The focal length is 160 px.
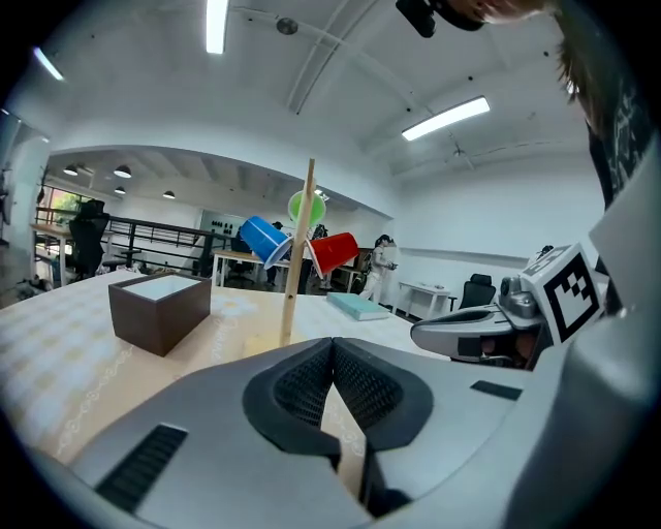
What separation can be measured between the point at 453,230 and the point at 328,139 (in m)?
2.92

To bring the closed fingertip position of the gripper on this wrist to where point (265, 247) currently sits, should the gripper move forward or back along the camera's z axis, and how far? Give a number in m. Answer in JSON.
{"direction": "forward", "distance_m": 0.122}

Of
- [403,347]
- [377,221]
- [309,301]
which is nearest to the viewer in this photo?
[403,347]

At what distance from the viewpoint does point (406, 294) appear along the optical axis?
123.45 inches

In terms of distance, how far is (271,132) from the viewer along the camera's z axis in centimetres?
203.2

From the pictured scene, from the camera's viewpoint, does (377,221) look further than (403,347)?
Yes

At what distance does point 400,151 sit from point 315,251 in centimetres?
358.2

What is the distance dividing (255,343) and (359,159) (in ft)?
11.77

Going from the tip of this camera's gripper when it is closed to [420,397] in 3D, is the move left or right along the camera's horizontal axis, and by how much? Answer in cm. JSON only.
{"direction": "right", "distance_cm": 2.5}

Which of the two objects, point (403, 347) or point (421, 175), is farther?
point (421, 175)

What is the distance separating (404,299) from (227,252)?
351.4 cm

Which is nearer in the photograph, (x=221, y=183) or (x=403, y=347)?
(x=403, y=347)

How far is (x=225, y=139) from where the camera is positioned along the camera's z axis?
1.75 metres

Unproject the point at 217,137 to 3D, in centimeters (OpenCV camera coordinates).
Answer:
(-168.4, -189.2, 168.2)

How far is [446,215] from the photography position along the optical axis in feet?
8.55

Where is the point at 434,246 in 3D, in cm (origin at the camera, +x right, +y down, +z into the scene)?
(212.7, -32.7, 279.5)

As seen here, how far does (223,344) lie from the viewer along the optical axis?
0.25m

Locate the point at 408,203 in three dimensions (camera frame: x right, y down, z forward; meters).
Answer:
(1.931, -1.447, 3.413)

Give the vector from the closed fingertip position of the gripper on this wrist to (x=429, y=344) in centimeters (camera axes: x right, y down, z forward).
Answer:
(9.3, 2.9, 2.1)

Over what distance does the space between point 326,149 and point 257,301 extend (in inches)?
118.90

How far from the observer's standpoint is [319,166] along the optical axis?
2.55 meters

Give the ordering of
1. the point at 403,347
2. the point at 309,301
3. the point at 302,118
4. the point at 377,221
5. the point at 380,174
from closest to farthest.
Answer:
the point at 403,347
the point at 309,301
the point at 302,118
the point at 380,174
the point at 377,221

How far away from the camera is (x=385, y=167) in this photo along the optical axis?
324.8 cm

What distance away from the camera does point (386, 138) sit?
2.35 m

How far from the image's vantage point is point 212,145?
168.3 centimetres

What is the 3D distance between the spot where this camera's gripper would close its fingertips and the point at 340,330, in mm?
357

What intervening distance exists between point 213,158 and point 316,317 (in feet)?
9.38
